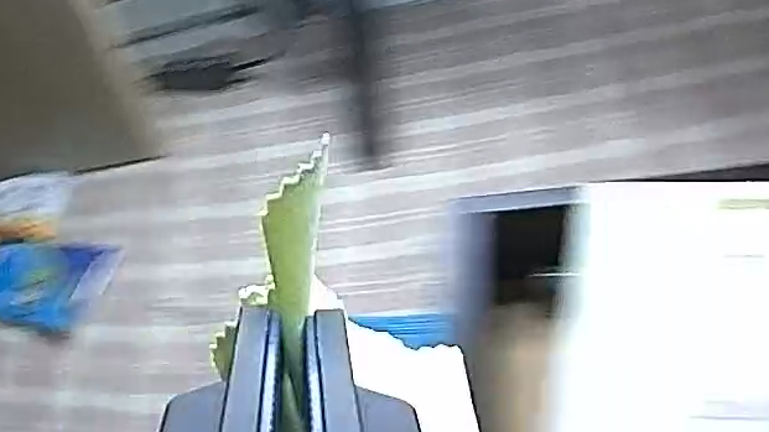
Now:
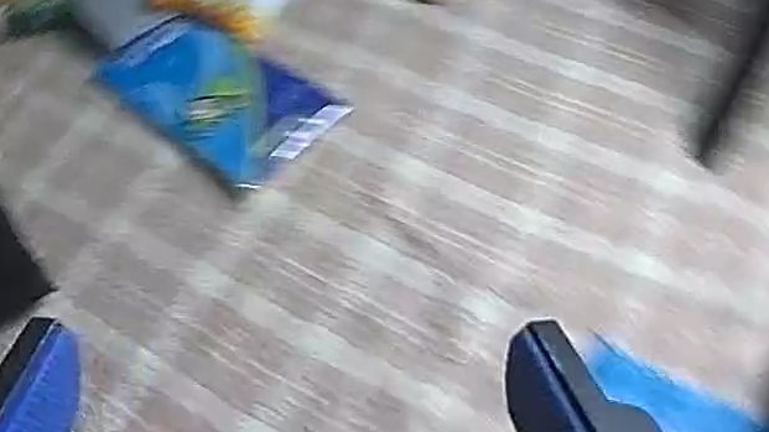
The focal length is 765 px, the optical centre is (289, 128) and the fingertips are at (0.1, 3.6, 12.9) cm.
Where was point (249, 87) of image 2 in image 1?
[55, 267]
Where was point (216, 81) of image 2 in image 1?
[32, 273]
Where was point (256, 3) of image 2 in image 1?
[44, 211]
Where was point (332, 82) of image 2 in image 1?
[109, 240]
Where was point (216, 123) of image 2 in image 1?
[39, 300]
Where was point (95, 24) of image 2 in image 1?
out of view
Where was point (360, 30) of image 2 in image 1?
[118, 198]
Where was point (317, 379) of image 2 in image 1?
[150, 424]
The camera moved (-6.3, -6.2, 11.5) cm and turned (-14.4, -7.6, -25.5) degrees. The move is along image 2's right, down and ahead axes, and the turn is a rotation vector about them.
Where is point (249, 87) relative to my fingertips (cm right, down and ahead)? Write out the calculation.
In image 1: (55, 267)
Lens distortion: small
Corrected for the turn = (55, 267) rotated by (14.4, 7.6, 25.5) degrees = (165, -11)
Disparity in y = -11 - 87 = -98 px
Pixels from centre = -11 - 128 = -139 px
Depth = (focal length * move down - pixels from centre * move ahead) / disparity = (765 * (-6.2) - (-139) * 11.5) / (-98) = (-4743 - (-1598.5)) / (-98) = -3144.5 / (-98) = 32.1 cm
Right of the camera = (x - centre x) * depth / focal length = (249 - 289) * 32.1 / 765 = -1.7 cm
Down from the camera = (y - centre y) * depth / focal length = (87 - 128) * 32.1 / 765 = -1.7 cm
From the fingertips = (right, down, depth) - fingertips = (-1.7, -1.7, 32.1) - (0.1, 3.6, 12.9) = (-1.8, -5.3, 19.2) cm
Would the fingertips close on that exact spot? no
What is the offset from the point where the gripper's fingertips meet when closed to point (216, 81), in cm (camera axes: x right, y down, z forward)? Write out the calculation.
In image 1: (32, 273)
Lens distortion: noticeable, but triangulation still works here
Corrected for the turn = (32, 273) rotated by (14.4, 7.6, 25.5) degrees = (144, -15)
Disparity in y = -15 - 81 = -96 px
Pixels from centre = -15 - 128 = -143 px
Depth = (focal length * move down - pixels from centre * move ahead) / disparity = (765 * (-6.2) - (-143) * 11.5) / (-96) = (-4743 - (-1644.5)) / (-96) = -3098.5 / (-96) = 32.3 cm
Right of the camera = (x - centre x) * depth / focal length = (216 - 289) * 32.3 / 765 = -3.1 cm
Down from the camera = (y - centre y) * depth / focal length = (81 - 128) * 32.3 / 765 = -2.0 cm
From the fingertips = (right, down, depth) - fingertips = (-3.1, -2.0, 32.3) - (0.1, 3.6, 12.9) = (-3.2, -5.6, 19.4) cm
Would the fingertips close on that exact spot? no
